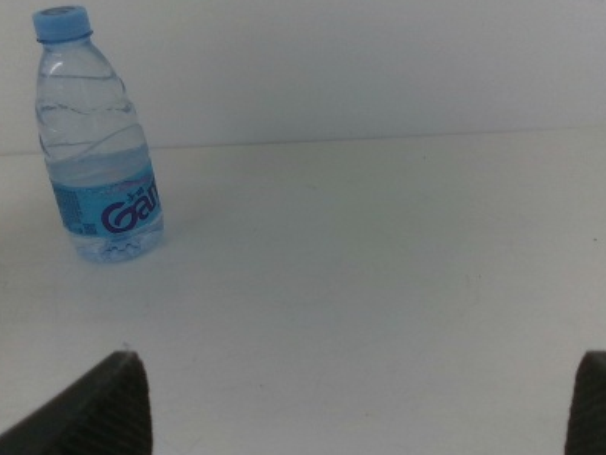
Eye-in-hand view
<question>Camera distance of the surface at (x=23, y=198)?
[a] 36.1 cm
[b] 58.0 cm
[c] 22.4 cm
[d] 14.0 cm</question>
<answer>b</answer>
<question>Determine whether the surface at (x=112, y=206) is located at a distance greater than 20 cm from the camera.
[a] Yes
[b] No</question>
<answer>a</answer>
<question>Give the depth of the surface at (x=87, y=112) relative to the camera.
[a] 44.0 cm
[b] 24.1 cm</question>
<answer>a</answer>
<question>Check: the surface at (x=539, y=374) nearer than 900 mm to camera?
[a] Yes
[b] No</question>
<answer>a</answer>
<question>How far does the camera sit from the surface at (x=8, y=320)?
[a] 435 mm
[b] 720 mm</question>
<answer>a</answer>
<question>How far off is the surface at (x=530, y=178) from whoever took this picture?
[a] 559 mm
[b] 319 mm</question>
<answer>a</answer>
